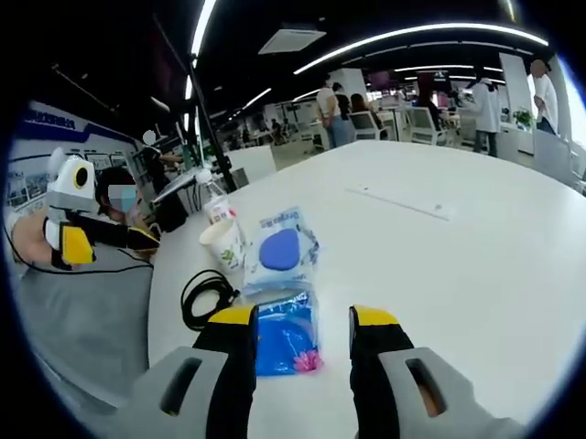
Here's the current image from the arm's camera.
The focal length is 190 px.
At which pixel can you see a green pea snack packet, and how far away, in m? no green pea snack packet in view
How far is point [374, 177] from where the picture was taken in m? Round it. roughly 0.53 m
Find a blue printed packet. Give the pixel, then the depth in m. [282, 331], 0.20 m
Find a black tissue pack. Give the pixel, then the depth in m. black tissue pack not found
